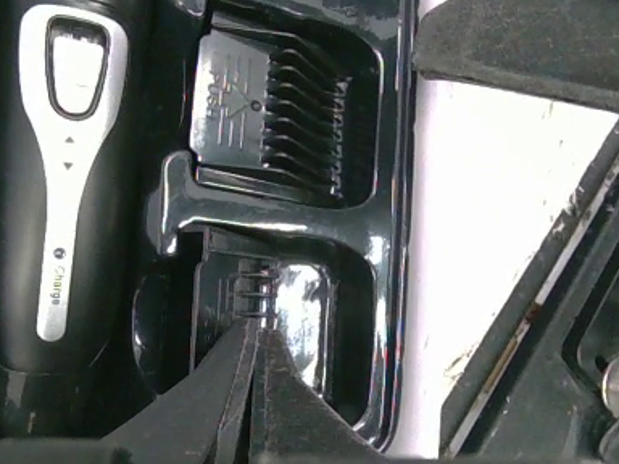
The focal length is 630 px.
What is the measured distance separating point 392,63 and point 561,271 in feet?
0.569

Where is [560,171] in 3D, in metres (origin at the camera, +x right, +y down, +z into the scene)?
(0.116, -0.028, 0.301)

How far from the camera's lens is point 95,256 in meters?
0.146

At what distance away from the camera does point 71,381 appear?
0.465ft

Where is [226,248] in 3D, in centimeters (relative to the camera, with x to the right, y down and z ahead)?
(-2.1, 0.4, 16.1)

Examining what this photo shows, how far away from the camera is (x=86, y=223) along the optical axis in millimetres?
144

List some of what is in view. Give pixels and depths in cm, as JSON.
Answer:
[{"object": "slim black clipper", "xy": [66, 145], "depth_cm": 14.2}]

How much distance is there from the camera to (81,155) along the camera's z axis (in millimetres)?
143

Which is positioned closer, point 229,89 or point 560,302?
point 229,89

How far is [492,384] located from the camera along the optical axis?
0.285 metres

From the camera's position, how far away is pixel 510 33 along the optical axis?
0.142 meters

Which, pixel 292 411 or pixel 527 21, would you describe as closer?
pixel 292 411

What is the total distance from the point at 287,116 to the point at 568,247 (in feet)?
0.640

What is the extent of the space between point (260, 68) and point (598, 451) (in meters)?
0.240

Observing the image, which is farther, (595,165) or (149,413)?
(595,165)

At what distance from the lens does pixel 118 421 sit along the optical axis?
147 millimetres

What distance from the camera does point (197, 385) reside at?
101mm

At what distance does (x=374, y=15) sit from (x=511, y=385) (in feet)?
0.578
